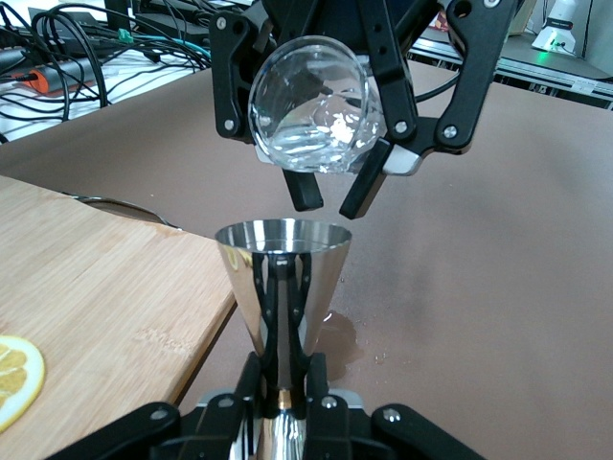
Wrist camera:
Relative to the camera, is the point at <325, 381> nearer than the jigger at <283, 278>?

no

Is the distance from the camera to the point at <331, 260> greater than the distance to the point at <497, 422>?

no

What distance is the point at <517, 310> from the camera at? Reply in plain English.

It's about 0.301m away.

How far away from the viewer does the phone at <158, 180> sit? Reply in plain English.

The camera can't see the phone from here.

